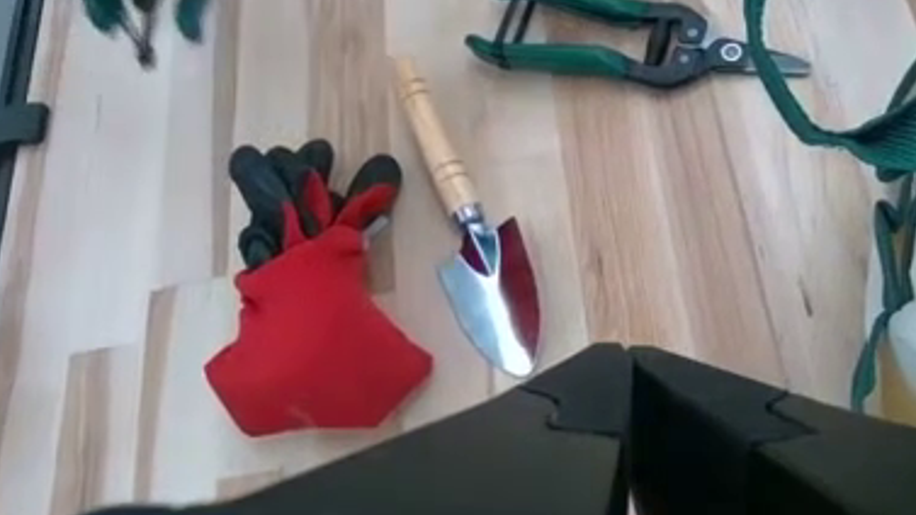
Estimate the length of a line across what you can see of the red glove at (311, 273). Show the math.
Actual size ≈ 12.3 cm
Edges: (303, 150), (323, 426)
Size in the image = √((323 - 303)² + (426 - 150)²) = 277 px
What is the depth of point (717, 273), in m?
0.344
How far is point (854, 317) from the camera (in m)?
0.325
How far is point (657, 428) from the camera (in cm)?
8.6
